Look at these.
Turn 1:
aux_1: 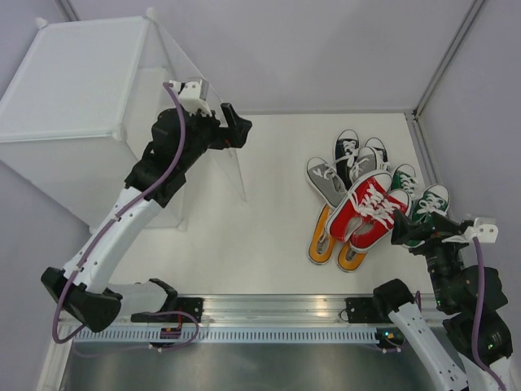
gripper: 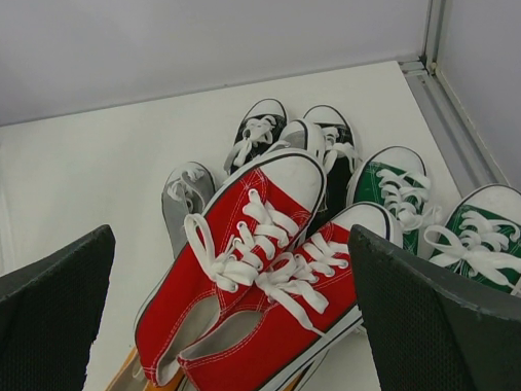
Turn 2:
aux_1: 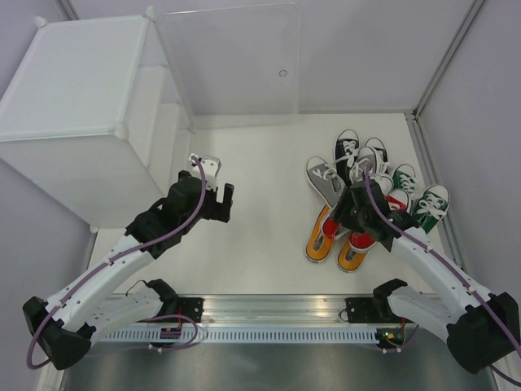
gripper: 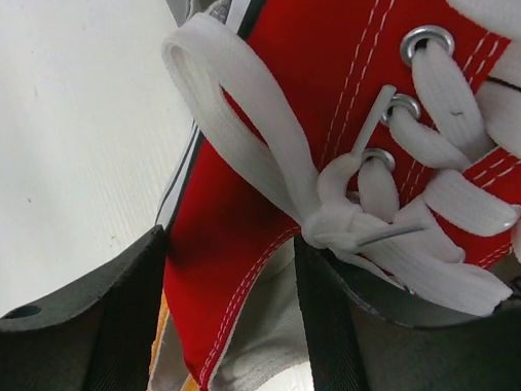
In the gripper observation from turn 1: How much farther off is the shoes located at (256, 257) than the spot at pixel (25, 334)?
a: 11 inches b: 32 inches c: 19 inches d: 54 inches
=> a
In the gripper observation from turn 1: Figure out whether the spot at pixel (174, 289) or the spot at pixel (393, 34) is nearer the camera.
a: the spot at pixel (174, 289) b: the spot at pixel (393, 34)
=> a
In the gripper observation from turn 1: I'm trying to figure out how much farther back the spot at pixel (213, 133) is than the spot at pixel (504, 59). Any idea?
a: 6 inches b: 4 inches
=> a
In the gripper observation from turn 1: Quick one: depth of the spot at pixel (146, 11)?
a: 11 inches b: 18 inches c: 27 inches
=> c
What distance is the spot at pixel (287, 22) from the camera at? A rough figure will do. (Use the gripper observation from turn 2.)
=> 4 inches
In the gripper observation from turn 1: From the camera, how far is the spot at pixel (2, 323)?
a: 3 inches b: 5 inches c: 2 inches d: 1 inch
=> a
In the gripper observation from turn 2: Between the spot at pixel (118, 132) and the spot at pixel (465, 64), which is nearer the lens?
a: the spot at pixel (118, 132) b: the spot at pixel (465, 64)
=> b
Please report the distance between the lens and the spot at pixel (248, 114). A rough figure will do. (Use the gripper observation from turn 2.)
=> 4 inches
